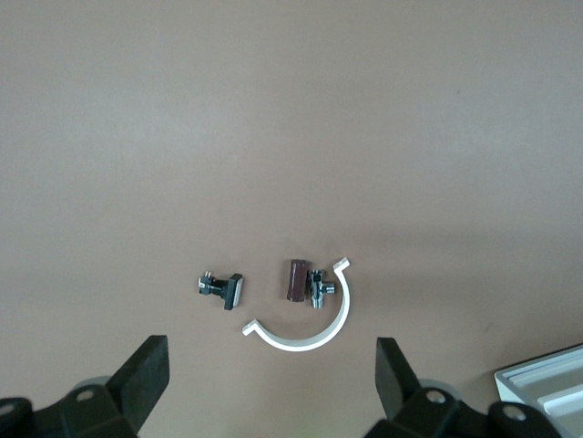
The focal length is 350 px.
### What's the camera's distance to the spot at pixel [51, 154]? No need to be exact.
52 cm

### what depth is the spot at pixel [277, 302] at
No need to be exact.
56 cm

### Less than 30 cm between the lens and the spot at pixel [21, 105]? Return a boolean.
false

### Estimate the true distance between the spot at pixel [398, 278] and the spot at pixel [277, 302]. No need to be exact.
20 cm

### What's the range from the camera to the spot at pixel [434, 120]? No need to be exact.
54 cm

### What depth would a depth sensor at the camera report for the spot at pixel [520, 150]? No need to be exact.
55 cm

